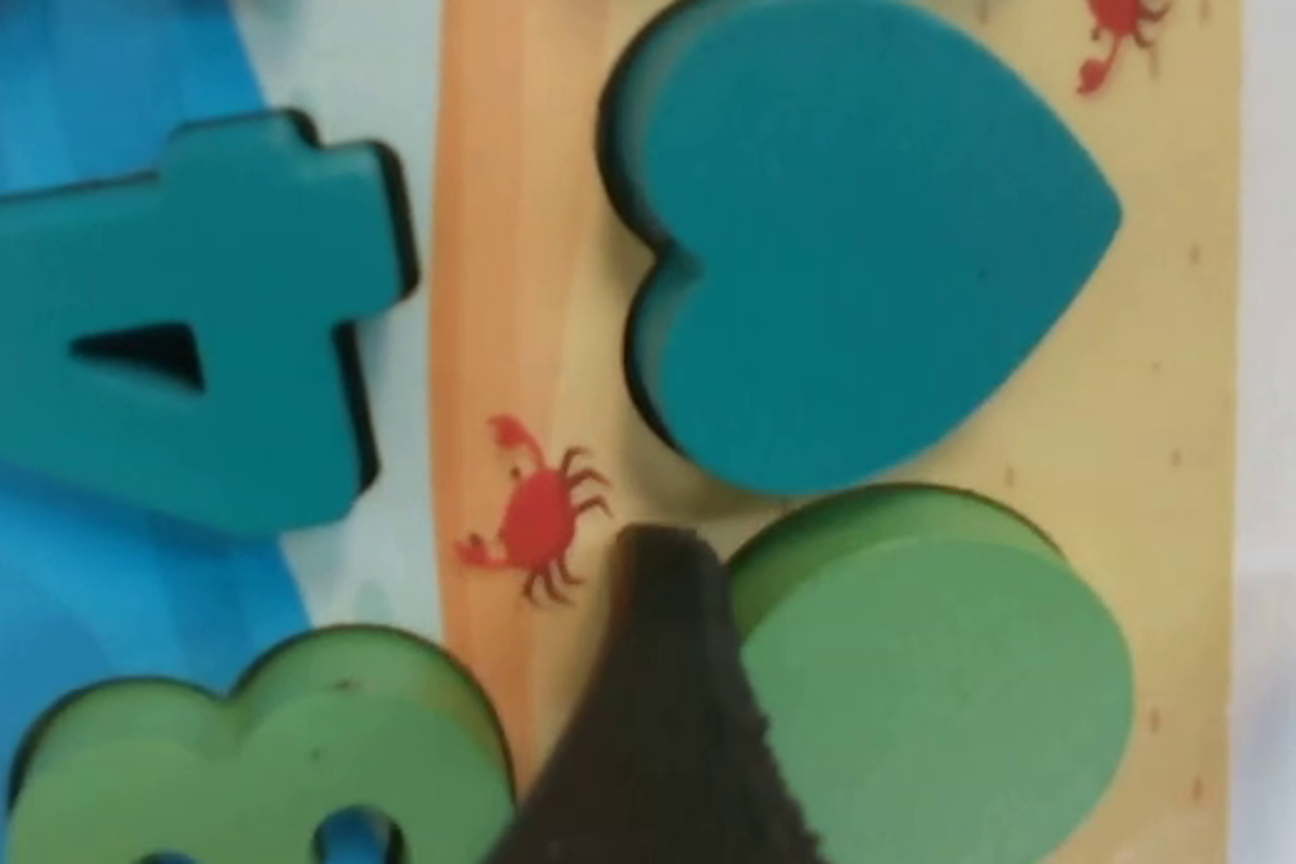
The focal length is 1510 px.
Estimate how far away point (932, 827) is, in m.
0.126
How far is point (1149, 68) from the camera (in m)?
0.114
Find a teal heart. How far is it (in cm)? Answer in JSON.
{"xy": [847, 235], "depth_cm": 10.9}
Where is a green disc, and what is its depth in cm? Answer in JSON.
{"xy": [947, 712], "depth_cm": 12.3}
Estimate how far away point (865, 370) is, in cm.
11.3
